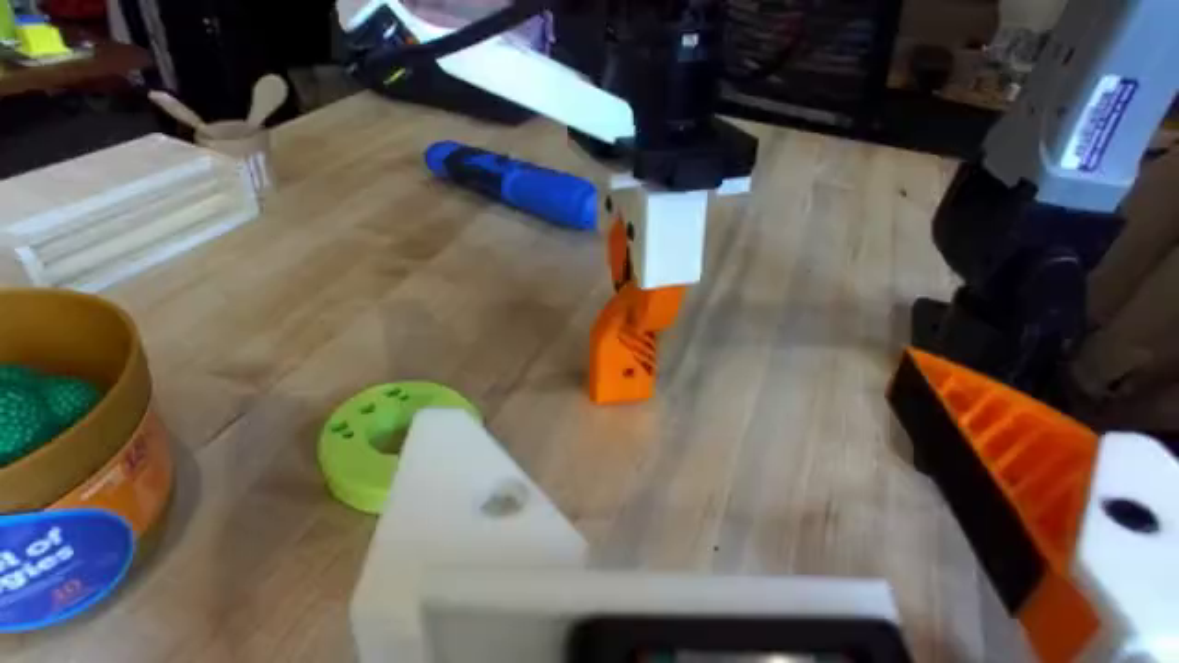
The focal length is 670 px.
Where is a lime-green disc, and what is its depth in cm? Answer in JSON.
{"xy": [365, 426], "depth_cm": 37.2}
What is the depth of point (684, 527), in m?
0.355
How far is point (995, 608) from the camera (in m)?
0.328
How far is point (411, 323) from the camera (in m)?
0.488
